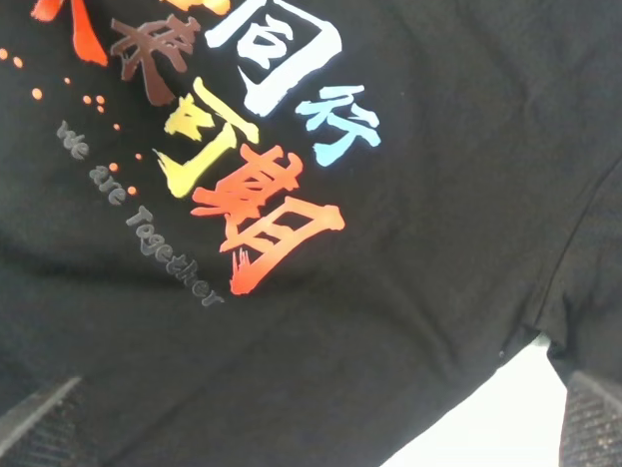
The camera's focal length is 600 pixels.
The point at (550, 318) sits 29.0 centimetres from the camera.
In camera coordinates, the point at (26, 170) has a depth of 30.8 centimetres.
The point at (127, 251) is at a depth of 30.1 centimetres.
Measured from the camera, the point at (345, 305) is 29.4 centimetres away.
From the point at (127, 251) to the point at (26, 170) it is 6.7 centimetres.
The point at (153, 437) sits 28.9 centimetres from the camera.
